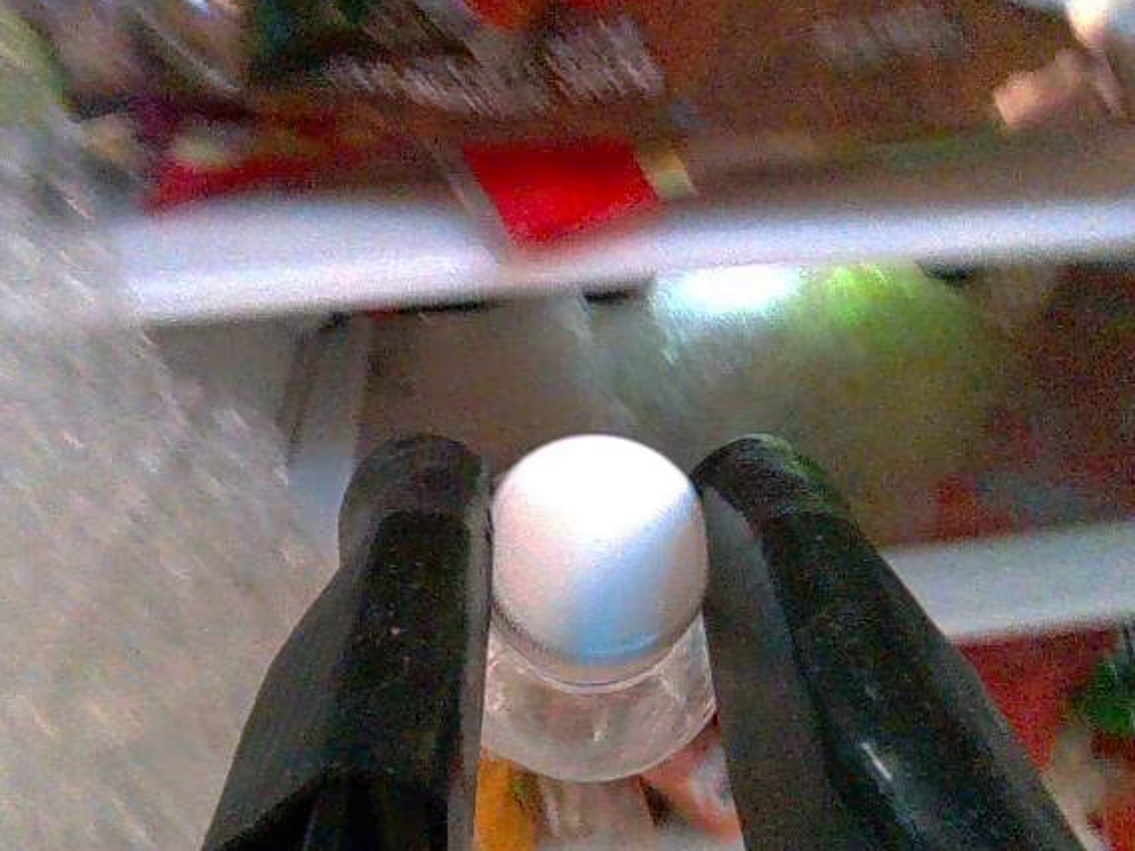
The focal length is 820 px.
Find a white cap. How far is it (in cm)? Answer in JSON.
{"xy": [596, 518], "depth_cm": 9.3}
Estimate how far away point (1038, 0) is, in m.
0.15
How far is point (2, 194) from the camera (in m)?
0.12
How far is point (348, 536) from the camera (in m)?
0.09
